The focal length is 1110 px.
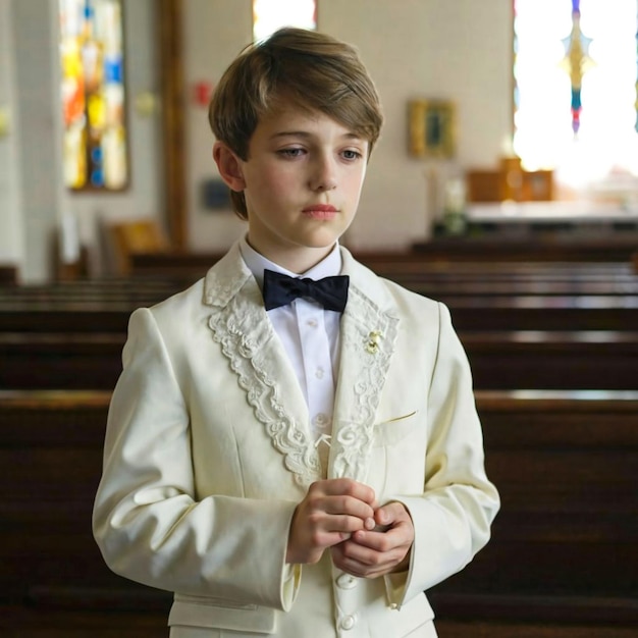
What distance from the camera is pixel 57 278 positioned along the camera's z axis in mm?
8977

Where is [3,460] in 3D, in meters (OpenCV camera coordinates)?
(-0.62, 0.28, 2.20)

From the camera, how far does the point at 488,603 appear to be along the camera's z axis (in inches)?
81.2

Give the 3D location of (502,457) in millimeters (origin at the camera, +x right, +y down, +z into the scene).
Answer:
(351, 264, 2119)

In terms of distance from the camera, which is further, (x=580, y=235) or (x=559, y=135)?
(x=559, y=135)

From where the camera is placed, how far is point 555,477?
6.95 ft

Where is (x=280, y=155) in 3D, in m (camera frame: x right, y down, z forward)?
(-0.04, -0.18, 1.24)

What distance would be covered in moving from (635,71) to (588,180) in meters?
1.41

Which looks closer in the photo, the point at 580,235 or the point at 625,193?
the point at 580,235

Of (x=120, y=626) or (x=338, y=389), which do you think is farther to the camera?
(x=120, y=626)

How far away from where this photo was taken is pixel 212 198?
1233 cm

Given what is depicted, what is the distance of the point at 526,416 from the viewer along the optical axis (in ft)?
6.86

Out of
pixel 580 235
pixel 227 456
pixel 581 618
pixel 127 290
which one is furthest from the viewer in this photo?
pixel 580 235

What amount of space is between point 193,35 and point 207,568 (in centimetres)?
1168

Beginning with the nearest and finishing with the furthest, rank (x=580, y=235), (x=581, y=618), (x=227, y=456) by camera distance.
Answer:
1. (x=227, y=456)
2. (x=581, y=618)
3. (x=580, y=235)

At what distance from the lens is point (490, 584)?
212 cm

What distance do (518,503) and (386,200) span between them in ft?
34.7

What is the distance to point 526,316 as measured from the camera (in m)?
3.31

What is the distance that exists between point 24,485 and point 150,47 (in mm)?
10152

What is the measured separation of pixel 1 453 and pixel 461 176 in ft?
35.0

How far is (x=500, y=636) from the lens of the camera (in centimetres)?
206

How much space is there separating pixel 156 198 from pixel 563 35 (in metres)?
5.02

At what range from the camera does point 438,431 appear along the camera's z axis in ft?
4.41
